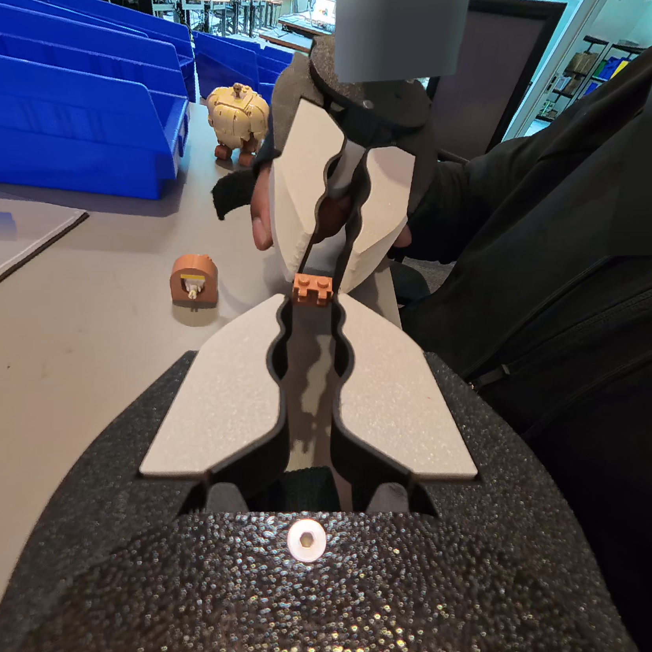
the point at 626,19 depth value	4197 millimeters.
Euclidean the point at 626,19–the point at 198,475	6876 millimeters.
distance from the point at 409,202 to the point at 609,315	136 millimeters.
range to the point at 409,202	163 millimeters.
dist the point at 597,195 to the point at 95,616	327 millimeters.
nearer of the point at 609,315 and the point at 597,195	The point at 609,315.
